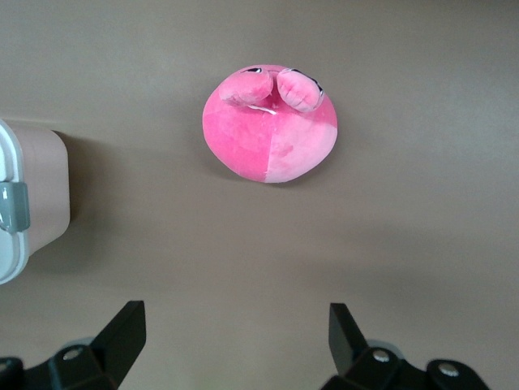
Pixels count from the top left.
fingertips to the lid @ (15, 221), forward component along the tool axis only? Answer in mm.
238 millimetres.
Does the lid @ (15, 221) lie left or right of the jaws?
Left.
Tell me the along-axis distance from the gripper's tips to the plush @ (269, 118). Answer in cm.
22.8 centimetres.
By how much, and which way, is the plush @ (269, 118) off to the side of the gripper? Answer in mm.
Right 23 millimetres.
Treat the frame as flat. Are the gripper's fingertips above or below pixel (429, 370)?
Above.
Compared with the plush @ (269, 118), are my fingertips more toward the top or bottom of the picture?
Bottom.
